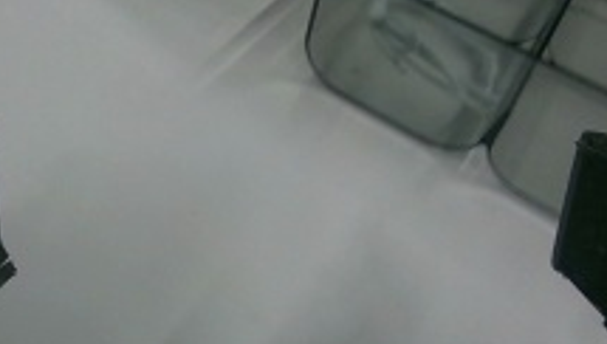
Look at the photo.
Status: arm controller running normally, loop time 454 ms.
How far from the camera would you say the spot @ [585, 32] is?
The estimated depth of the spot @ [585, 32] from the camera is 239 mm.
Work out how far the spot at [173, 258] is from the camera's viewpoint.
Relative to the camera, the spot at [173, 258] sits at a depth of 152 mm.
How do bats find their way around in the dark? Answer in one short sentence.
Most bats use echolocation, listening for echoes of their own calls.
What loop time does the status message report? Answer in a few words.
454 ms
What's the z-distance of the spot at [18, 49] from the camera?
The spot at [18, 49] is at a depth of 181 mm.
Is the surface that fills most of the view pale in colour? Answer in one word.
Yes
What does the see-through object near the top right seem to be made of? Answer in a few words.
Clear, smoky plastic
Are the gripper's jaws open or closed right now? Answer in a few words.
They are open
